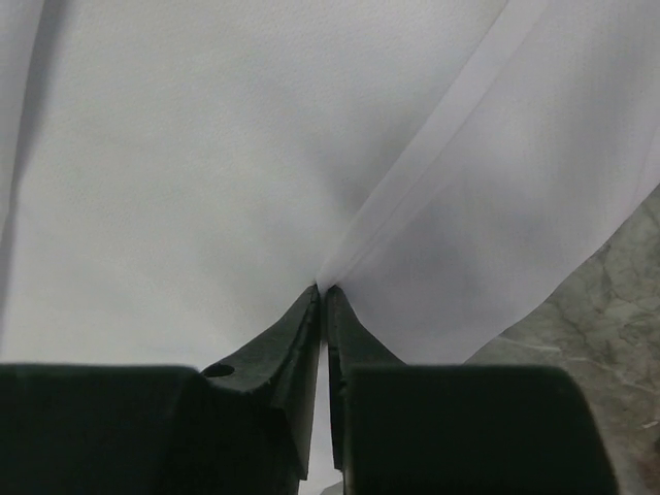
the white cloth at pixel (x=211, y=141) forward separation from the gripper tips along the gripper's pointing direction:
2cm
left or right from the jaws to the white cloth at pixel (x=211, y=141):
left
